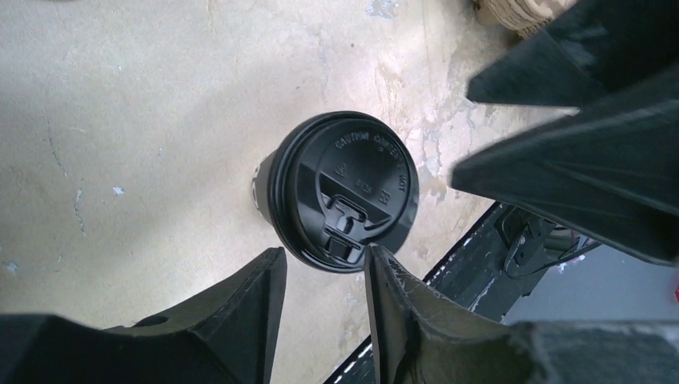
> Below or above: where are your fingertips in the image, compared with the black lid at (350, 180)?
below
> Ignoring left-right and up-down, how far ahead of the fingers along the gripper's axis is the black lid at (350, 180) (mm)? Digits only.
46
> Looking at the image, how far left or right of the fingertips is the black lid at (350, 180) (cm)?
1.1 to the right
